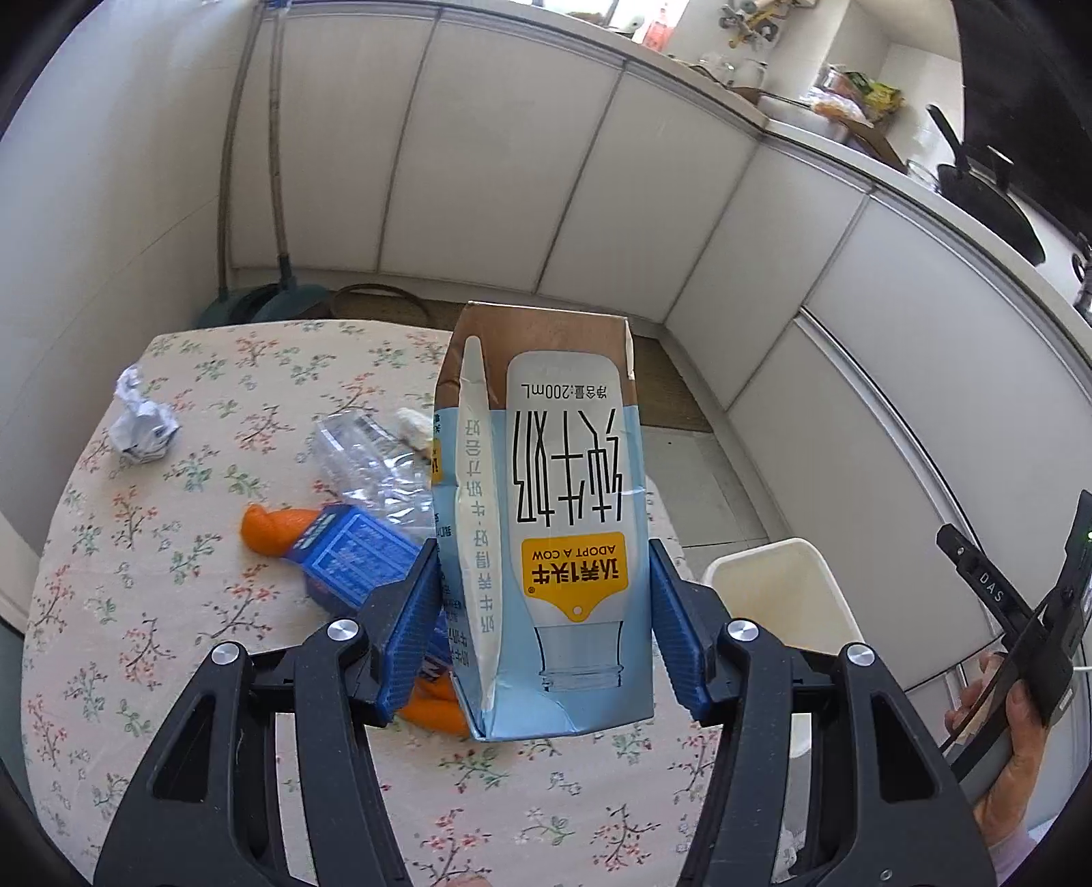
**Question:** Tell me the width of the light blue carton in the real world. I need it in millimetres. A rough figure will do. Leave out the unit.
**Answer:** 51

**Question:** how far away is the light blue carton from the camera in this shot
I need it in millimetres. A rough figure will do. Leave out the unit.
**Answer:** 100

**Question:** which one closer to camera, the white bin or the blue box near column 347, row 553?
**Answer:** blue box

